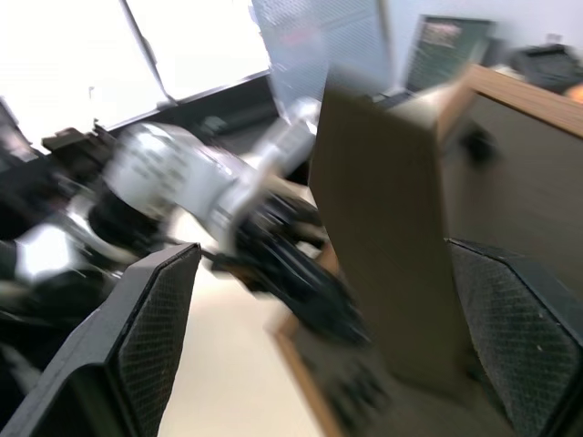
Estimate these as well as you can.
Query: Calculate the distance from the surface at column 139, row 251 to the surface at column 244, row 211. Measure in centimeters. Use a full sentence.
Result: The surface at column 139, row 251 and the surface at column 244, row 211 sit about 15.2 centimeters from each other.
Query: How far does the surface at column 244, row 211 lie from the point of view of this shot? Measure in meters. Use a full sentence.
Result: From where the picture was taken, the surface at column 244, row 211 is about 0.213 meters away.
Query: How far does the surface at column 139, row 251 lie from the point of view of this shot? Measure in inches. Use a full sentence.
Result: The range from the camera to the surface at column 139, row 251 is 12.5 inches.
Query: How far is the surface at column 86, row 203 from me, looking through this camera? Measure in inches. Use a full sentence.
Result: The surface at column 86, row 203 appears at a camera distance of 12.2 inches.
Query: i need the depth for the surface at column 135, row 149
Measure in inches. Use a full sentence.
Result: In this image, the depth of the surface at column 135, row 149 is roughly 10.6 inches.
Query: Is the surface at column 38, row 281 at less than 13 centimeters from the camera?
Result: No.
